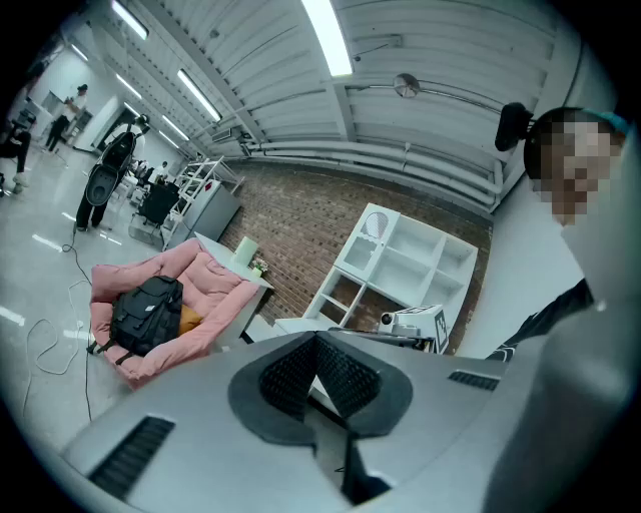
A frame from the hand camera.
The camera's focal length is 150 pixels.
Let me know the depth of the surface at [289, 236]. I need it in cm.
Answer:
The surface at [289, 236] sits about 183.9 cm away.
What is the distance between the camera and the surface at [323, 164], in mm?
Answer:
The surface at [323, 164] sits about 2009 mm away.
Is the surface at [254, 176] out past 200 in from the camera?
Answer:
No.
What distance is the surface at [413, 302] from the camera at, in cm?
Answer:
It's about 102.0 cm away.
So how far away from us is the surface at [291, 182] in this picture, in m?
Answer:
Looks like 2.179 m.
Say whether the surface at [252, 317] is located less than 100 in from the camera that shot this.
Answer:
Yes.
